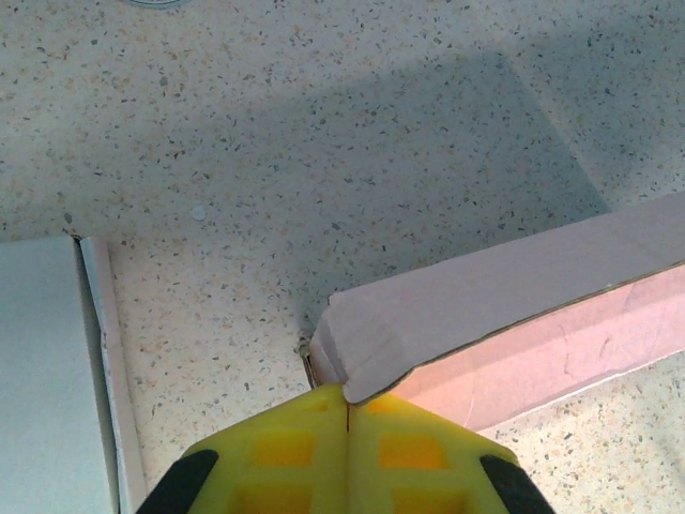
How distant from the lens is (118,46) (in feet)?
0.703

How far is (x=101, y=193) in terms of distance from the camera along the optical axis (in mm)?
211

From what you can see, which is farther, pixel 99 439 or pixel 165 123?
pixel 165 123

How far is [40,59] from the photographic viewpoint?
20.9cm

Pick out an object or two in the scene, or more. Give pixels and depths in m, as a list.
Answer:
- flat white sheet (43,364): 0.176 m
- box (503,305): 0.091 m

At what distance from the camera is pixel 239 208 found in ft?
0.725

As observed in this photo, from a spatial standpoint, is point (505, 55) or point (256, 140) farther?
point (505, 55)

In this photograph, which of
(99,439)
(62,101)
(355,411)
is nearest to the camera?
(355,411)

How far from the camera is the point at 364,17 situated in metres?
0.234

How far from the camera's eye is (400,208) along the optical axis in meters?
0.234

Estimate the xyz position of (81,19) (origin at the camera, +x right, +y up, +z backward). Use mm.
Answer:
(-134, 122, -212)

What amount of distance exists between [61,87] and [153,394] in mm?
164

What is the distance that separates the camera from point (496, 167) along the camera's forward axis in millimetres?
243

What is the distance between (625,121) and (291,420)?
283 millimetres

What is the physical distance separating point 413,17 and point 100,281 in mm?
217

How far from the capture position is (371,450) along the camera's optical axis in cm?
6.5

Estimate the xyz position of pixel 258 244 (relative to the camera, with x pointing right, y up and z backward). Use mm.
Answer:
(-45, 6, -222)

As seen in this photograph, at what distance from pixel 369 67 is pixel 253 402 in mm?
194
